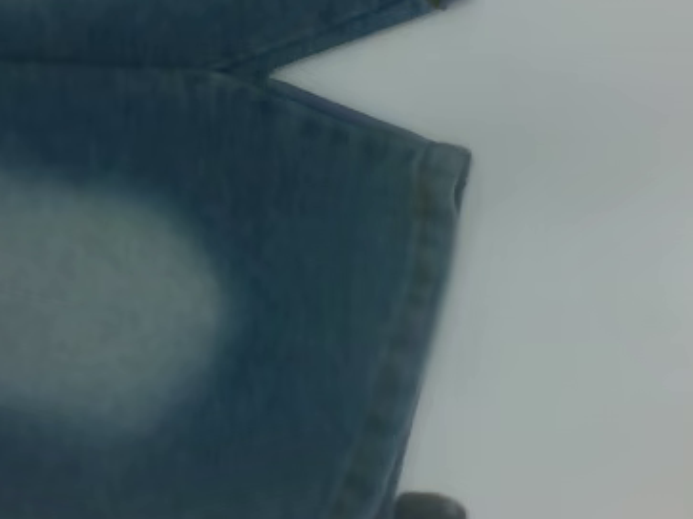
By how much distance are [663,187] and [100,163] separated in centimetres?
22.3

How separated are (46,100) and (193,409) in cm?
14.8

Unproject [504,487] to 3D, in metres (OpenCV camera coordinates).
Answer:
(0.056, 0.081, 0.417)

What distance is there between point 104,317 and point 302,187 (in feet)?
0.312

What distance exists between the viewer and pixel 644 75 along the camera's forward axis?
0.460 meters

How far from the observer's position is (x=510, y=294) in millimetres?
440

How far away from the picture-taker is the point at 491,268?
17.50 inches

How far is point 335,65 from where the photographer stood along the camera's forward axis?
0.485 m

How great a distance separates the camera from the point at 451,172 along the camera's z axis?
45.6 cm

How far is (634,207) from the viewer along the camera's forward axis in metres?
0.444

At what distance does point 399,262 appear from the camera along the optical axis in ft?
1.471

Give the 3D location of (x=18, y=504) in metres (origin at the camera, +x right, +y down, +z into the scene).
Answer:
(-0.125, 0.094, 0.442)

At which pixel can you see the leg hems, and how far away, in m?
(403,308), 0.442 m

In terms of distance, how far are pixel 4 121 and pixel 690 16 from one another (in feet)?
0.924

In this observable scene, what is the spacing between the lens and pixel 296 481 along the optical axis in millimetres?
427
